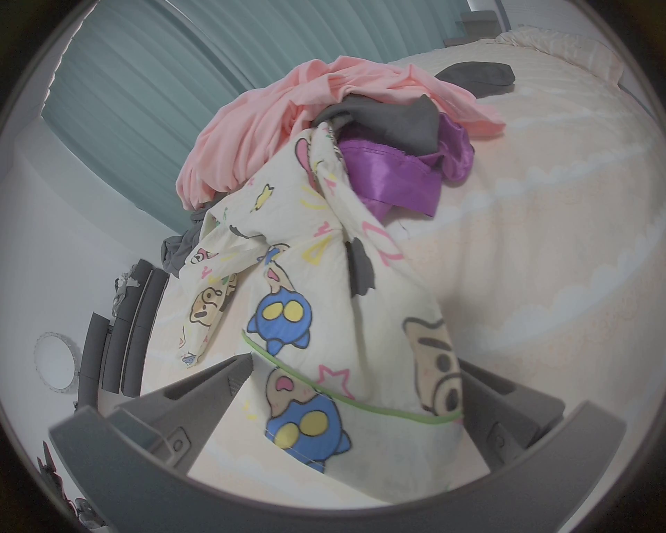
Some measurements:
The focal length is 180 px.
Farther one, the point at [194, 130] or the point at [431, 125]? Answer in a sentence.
The point at [194, 130] is further.
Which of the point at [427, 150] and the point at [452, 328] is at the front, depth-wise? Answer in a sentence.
The closer one is the point at [452, 328].
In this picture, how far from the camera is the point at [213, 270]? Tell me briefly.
About 13.9 centimeters from the camera.
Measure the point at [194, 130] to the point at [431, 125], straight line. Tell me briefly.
Approximately 166.5 centimeters.
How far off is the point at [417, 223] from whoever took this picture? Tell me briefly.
Roughly 9.9 centimeters from the viewpoint.
